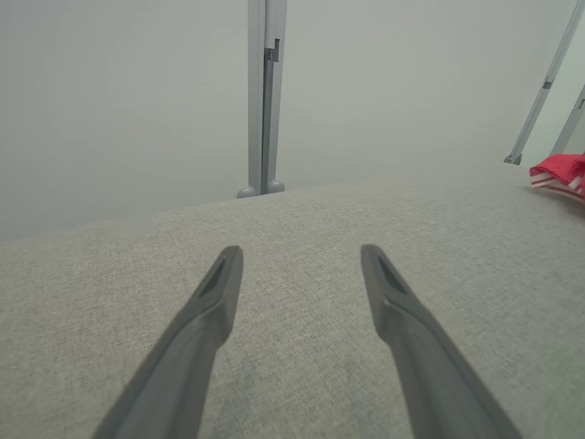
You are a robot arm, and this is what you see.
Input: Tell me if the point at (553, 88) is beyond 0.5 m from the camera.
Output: Yes.
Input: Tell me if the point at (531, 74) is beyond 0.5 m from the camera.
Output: Yes.
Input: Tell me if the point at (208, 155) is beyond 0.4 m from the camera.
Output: Yes.
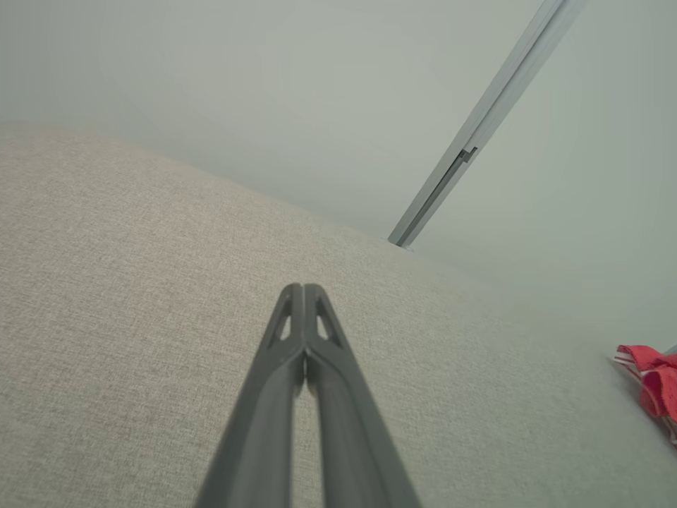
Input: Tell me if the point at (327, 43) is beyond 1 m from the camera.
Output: No.
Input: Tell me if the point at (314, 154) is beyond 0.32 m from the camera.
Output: Yes.
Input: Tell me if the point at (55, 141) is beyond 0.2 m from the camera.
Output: Yes.
